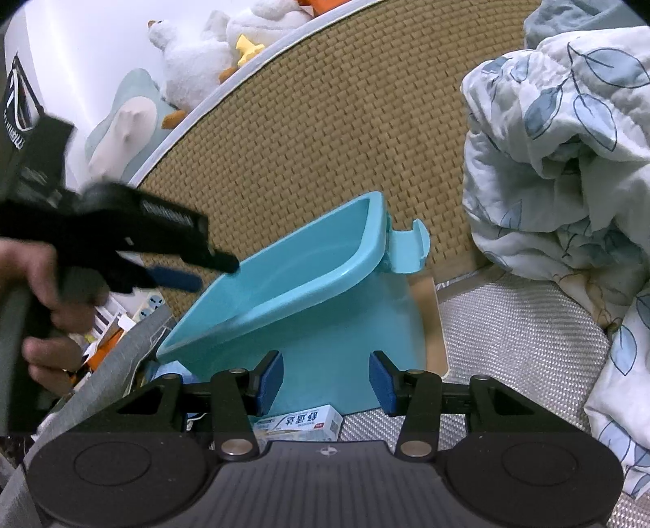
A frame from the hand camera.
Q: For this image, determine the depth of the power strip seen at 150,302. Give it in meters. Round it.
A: 0.65 m
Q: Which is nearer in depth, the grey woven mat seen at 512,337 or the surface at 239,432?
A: the surface at 239,432
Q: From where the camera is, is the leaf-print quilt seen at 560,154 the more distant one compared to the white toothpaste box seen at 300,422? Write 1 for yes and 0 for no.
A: 0
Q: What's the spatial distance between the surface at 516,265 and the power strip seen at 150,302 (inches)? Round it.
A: 29 in
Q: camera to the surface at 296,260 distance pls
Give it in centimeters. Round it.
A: 38 cm
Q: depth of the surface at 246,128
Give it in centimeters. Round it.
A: 42 cm
